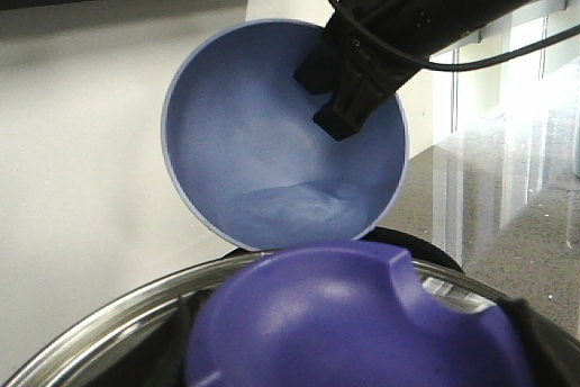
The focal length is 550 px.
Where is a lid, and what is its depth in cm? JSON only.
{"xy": [326, 361], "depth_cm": 8.6}
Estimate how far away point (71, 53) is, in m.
0.432
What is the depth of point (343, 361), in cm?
8.6
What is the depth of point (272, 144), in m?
0.377
